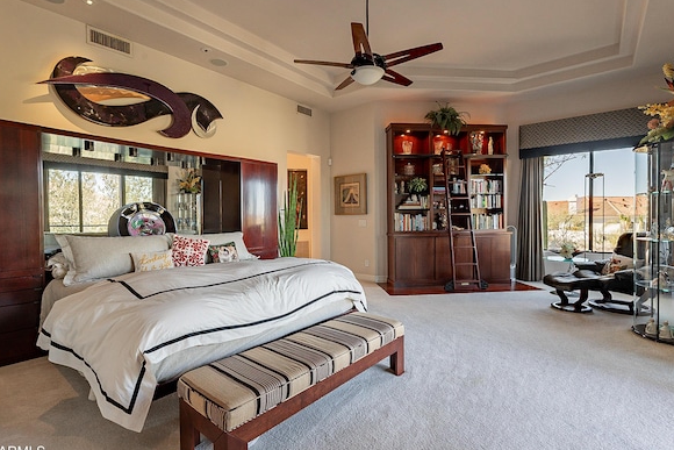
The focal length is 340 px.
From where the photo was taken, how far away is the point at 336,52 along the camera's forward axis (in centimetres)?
484

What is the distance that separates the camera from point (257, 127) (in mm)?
5321

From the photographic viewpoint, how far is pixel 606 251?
563 cm

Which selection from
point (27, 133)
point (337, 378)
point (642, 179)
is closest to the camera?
point (337, 378)

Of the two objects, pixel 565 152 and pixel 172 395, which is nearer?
pixel 172 395

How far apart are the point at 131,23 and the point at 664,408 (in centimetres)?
535

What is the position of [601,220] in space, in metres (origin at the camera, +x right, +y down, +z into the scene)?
(4.31, -0.07, 5.66)

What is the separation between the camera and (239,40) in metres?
4.23

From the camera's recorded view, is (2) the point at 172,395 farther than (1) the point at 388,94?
No

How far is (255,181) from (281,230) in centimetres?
104

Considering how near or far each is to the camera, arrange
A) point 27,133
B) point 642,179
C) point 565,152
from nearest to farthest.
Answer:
point 27,133
point 642,179
point 565,152

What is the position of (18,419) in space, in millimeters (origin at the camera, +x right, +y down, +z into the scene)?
(-1847, 1124, 1965)

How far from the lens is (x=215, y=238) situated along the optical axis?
3852 millimetres

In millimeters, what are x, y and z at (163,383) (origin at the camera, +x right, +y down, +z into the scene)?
(-932, 848, 1830)

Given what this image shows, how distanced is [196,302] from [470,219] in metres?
4.83

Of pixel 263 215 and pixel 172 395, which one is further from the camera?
pixel 263 215

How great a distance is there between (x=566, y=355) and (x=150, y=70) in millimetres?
5156

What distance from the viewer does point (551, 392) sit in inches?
89.3

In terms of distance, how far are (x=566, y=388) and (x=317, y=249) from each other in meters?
4.68

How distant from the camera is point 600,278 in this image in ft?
13.5

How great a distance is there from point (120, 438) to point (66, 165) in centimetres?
270

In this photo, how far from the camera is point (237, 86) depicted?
16.4 ft

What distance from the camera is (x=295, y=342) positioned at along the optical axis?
211 cm
